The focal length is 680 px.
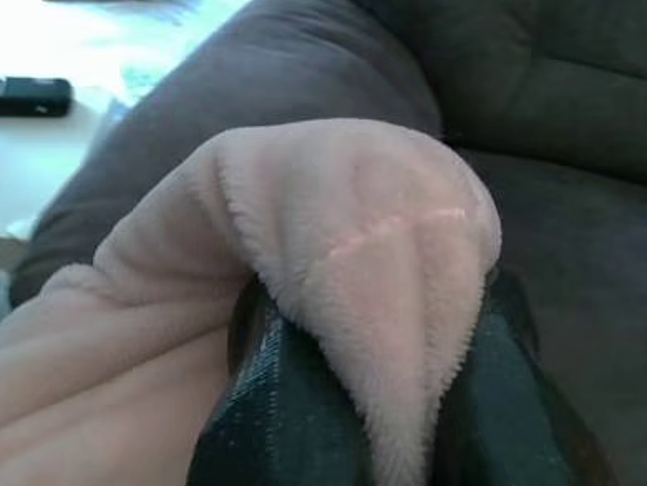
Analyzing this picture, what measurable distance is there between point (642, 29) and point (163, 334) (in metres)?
0.842

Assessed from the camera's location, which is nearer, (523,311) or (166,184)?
(523,311)

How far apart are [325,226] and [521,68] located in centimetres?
80.9

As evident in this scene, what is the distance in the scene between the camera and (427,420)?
0.059 meters

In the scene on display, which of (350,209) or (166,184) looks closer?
(350,209)

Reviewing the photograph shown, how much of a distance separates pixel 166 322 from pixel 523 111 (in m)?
0.787

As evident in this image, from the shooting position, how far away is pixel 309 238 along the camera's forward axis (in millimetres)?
66

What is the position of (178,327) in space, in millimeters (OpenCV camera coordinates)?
(-24, 14, 110)

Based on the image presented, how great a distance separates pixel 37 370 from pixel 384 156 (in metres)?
0.069

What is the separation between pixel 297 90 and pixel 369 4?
0.291m

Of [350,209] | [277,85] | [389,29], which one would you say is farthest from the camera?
[389,29]

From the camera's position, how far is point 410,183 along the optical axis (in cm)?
7.0

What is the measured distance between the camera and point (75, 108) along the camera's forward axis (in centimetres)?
90.9

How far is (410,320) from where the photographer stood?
0.200ft

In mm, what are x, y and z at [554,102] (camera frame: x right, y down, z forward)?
(285, -174, 821)

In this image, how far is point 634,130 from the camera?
82.8cm

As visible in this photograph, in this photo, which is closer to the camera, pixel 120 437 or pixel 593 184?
pixel 120 437

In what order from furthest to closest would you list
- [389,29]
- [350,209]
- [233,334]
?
[389,29], [233,334], [350,209]

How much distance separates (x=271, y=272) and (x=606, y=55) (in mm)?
844

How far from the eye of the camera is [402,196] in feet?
0.225

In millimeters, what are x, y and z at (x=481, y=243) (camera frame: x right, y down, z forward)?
(16, 0, 70)

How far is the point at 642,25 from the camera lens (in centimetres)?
79.4

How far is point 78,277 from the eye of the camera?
11.7 cm
